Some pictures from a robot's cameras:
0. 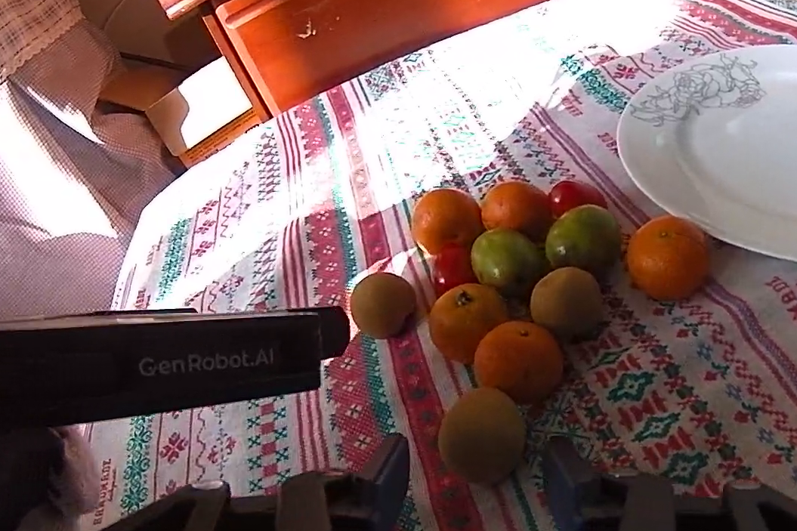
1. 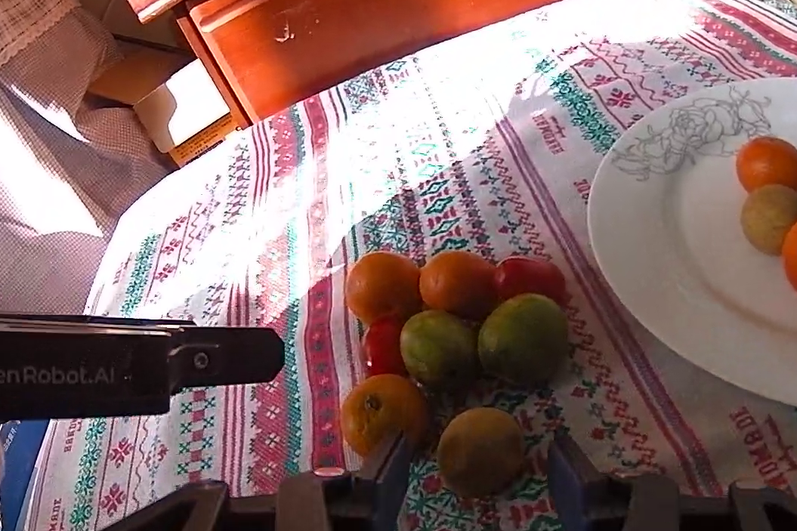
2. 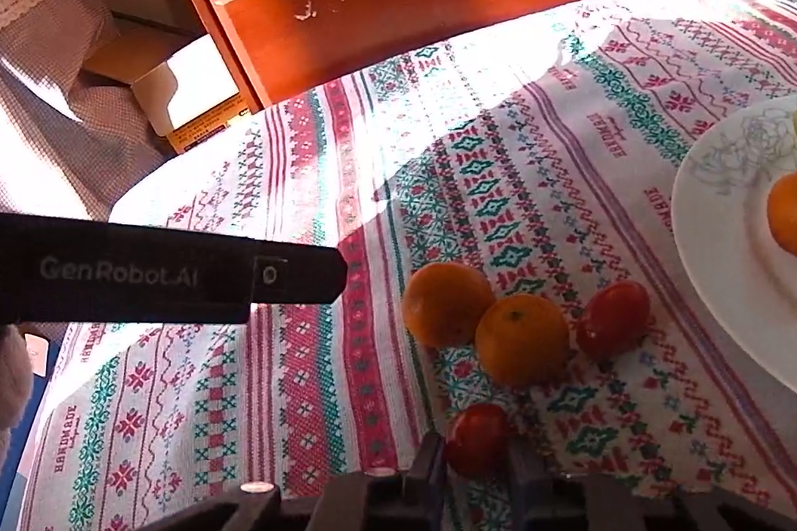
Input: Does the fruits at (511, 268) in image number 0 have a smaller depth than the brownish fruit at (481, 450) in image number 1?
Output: no
